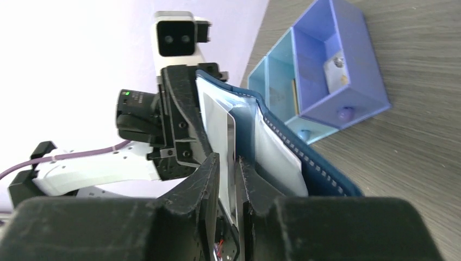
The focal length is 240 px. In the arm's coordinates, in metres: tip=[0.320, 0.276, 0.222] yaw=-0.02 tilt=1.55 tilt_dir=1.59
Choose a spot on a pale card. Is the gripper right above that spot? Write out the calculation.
Pale card: at (217, 122)
Going straight down, the gripper lands at: (420, 207)
Gap right in the picture ≈ 0.008 m (as if seen from straight overhead; perspective puts the point's pixel left of the landing spot)
Gap up in the picture ≈ 0.019 m
Picture right, in the arm's axes = (cos(yaw), sin(yaw)) = (cos(-0.02), sin(-0.02)) = (1.000, -0.020)
Picture up, in the arm's axes = (-sin(yaw), cos(yaw)) = (0.020, 1.000)
Move = gap right × picture right + gap up × picture up = 0.008 × (1.000, -0.020) + 0.019 × (0.020, 1.000) = (0.008, 0.019) m
Goal = tip + move = (0.320, 0.276) + (0.008, 0.019) = (0.328, 0.295) m
Distance to move = √(0.008² + 0.019²) = 0.021 m
Lined up (within 0.02 m)? 0.021 ≥ 0.02, so no
